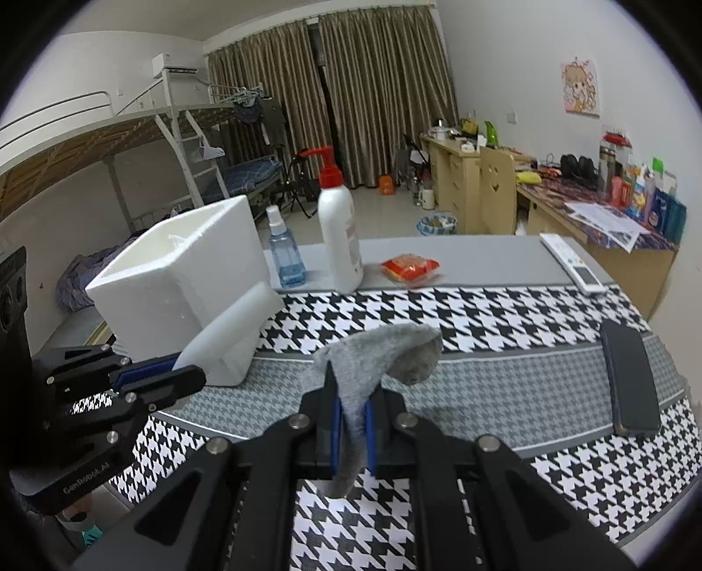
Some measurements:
Input: Which way, right or left, should the foam strip be shifted to be centred horizontally in the image?
Output: right
Input: Locate the remote first; is the white pump bottle at pixel column 338, row 237 on its left or right side in the image?
Output: left
Input: camera frame: the location of the remote at pixel column 571, row 264 relative to the open white foam box at pixel column 176, row 268, as left/right, up/down, forward/back distances? Use m. A rough figure will do. Positive means right and up and forward.
Output: (+0.50, +0.03, +0.15)
Input: Which direction, right or left, would a robot push the remote to get it to the sock?
Output: left
Input: Is the blue spray bottle at pixel column 285, row 255 found to the left or right of the remote in this wrist-cam image?
Output: left
